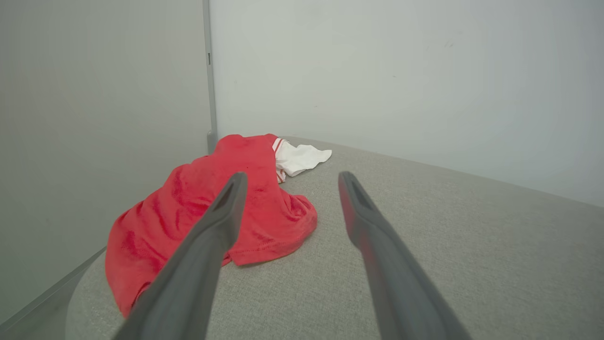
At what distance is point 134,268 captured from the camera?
232mm

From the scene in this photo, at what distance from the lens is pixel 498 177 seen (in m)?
0.620

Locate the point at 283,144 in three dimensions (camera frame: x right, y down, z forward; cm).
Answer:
(-3.5, -3.7, 47.8)

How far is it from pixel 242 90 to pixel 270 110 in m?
0.122

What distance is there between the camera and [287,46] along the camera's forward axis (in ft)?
2.284

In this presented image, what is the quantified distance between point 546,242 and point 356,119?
19.86 inches

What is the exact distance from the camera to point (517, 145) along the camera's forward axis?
57.7 centimetres

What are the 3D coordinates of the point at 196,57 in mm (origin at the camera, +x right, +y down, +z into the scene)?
(-341, -345, 743)

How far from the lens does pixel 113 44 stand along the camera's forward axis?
0.508 metres

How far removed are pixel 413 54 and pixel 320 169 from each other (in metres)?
0.419

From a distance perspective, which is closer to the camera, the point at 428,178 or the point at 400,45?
the point at 428,178

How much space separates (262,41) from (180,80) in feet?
0.929

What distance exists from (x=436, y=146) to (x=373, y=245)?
691 millimetres

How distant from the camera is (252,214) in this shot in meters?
0.287

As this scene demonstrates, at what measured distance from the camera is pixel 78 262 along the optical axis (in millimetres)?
528

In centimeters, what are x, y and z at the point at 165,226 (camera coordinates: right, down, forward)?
(-16.9, 8.0, 28.4)

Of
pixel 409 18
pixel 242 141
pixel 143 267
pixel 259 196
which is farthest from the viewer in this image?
pixel 409 18

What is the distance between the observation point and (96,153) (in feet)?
1.726

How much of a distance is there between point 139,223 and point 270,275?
0.183 meters

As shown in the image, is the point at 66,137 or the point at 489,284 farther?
the point at 66,137

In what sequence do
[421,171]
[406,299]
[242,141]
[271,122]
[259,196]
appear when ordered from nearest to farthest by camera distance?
[406,299] < [259,196] < [242,141] < [421,171] < [271,122]

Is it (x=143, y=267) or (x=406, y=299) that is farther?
(x=143, y=267)

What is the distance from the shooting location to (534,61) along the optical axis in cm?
50.1
